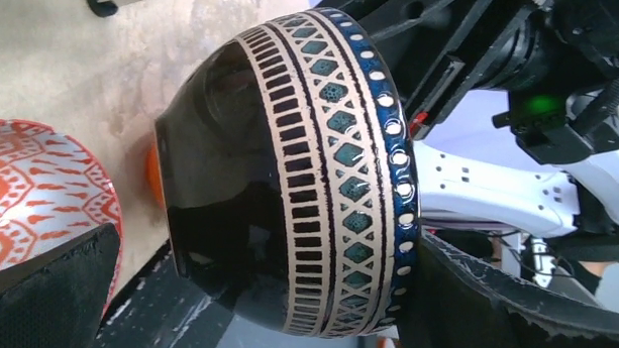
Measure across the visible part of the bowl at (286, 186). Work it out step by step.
Actual size ≈ 9.2 cm
Edge pixels: (245, 32), (327, 337)
Size in the image = √((327 − 245)² + (337 − 32)²) = 316 px
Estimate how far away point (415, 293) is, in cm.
12.3
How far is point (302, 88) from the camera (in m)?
0.112
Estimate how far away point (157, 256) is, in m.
0.342
